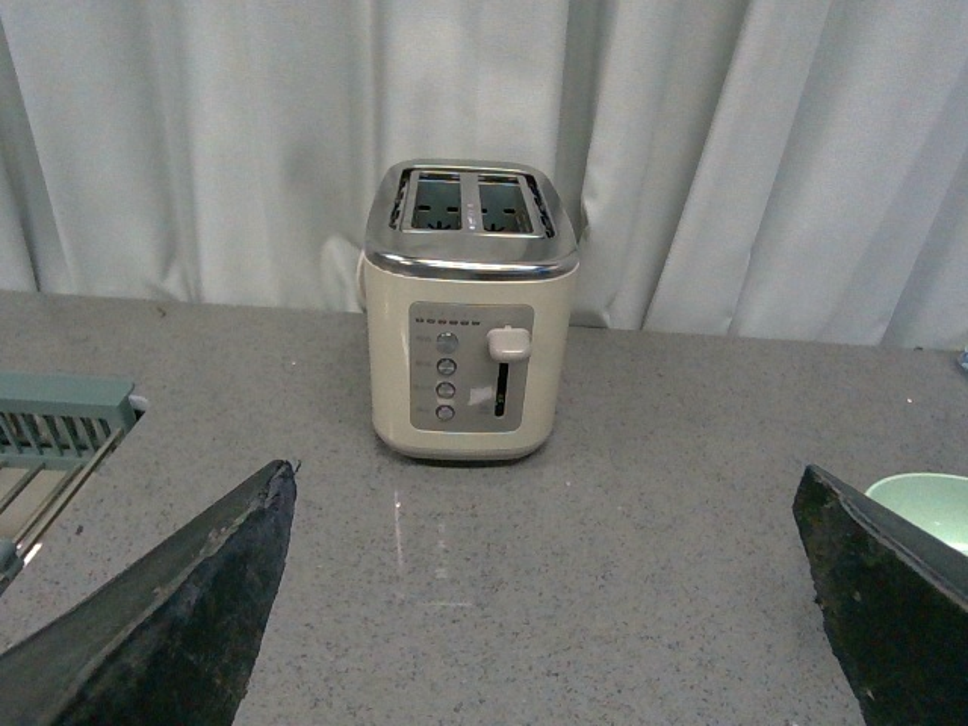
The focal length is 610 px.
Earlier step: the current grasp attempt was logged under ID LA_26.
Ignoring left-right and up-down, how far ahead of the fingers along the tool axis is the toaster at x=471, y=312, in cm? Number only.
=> 28.8
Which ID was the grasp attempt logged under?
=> It was logged under LA_26.
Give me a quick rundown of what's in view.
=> A cream two-slot toaster sits on a speckled grey surface in front of a pale curtain. A grey-green rack is partly in view on the left, and a light green bowl-like item is cut off at the right edge. Two dark gripper fingers stick in from the lower corners.
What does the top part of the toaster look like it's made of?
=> It looks like shiny metal, probably stainless steel.
